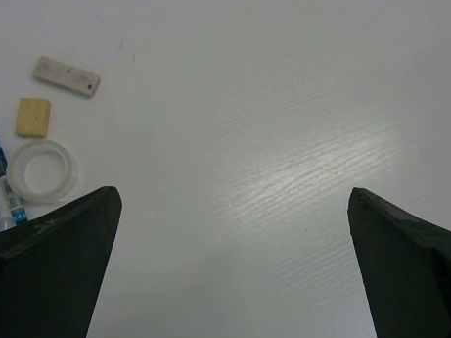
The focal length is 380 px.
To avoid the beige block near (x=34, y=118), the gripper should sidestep right.
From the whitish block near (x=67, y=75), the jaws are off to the right as seen in the photo.
